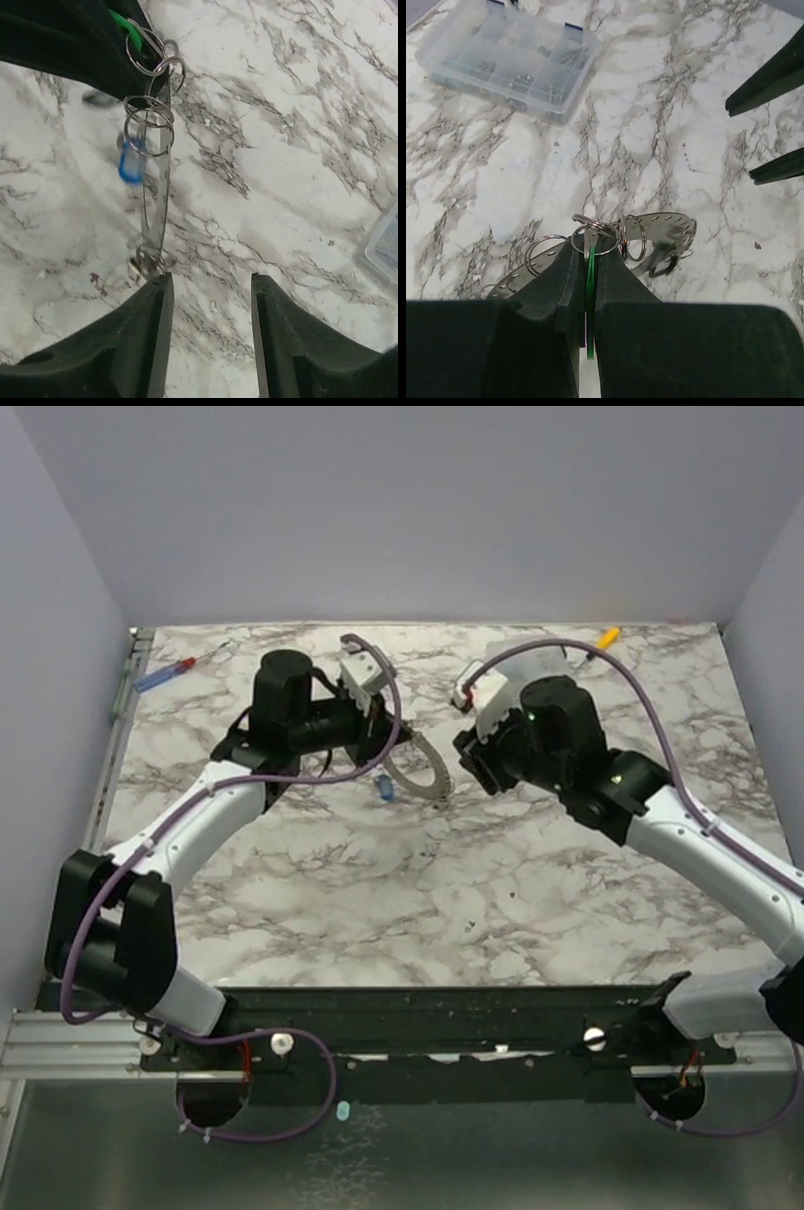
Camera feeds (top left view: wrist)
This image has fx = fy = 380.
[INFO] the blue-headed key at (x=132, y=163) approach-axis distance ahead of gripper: 216 millimeters
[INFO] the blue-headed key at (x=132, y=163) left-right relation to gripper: Left
